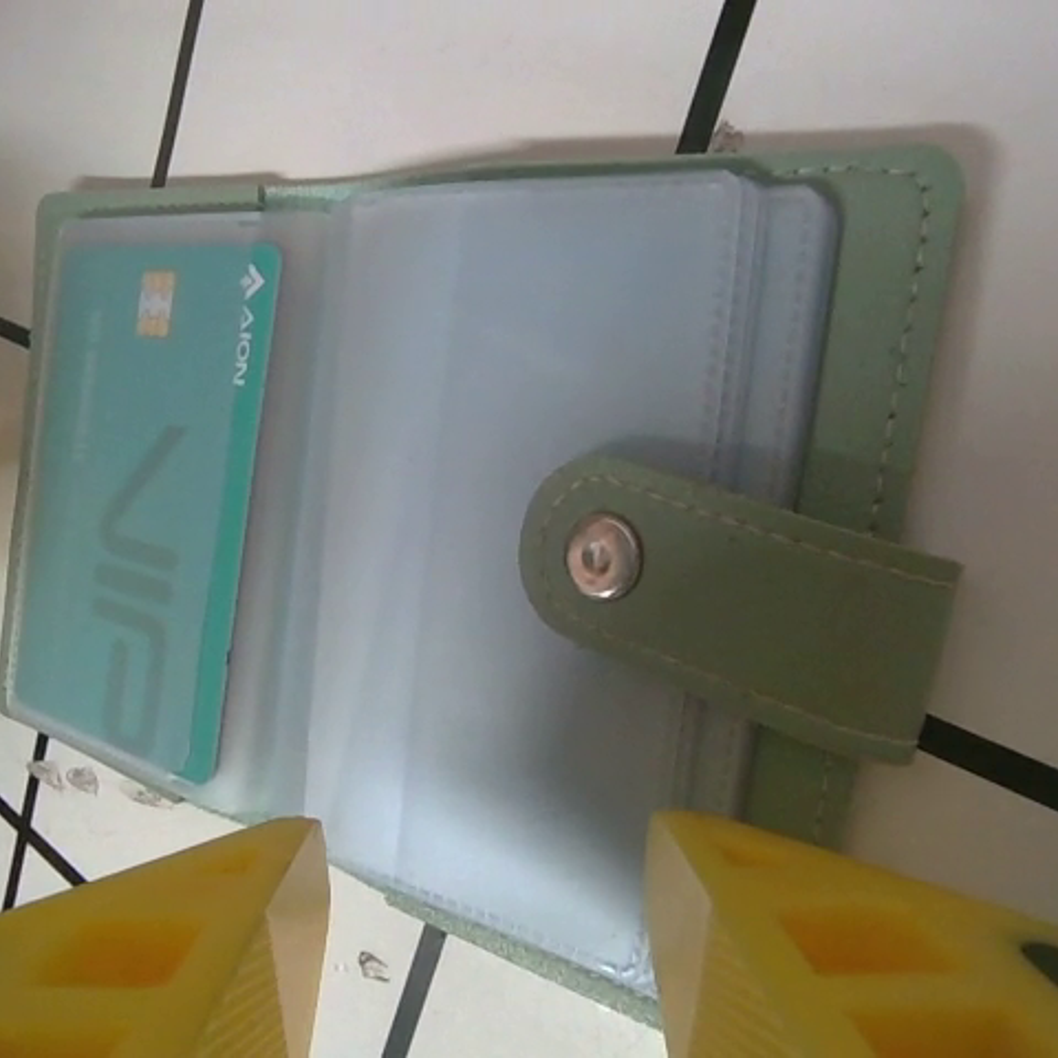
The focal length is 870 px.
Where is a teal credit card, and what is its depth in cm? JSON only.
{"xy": [155, 351], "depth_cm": 14.4}
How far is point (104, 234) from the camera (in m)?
0.15
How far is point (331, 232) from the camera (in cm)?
12.7
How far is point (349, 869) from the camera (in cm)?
12.8
